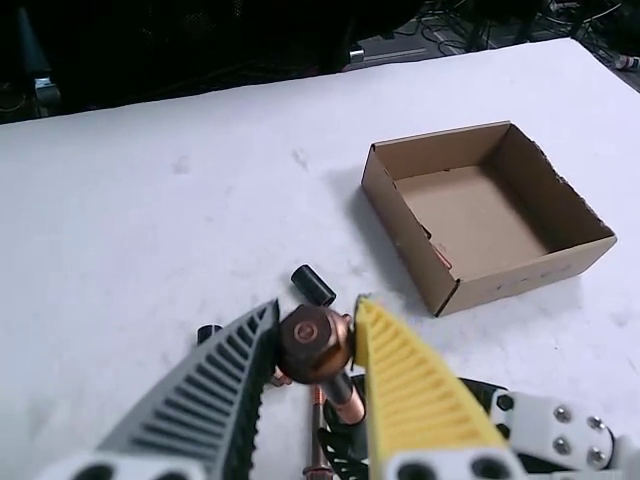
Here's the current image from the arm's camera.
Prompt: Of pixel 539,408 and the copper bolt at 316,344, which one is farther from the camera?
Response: pixel 539,408

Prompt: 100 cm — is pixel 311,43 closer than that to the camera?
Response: yep

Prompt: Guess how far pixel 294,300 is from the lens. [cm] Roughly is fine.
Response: 34

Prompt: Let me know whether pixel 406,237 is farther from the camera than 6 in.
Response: yep

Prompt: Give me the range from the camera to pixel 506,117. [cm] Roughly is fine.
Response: 52

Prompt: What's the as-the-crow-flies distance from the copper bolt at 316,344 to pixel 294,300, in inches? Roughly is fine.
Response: 9

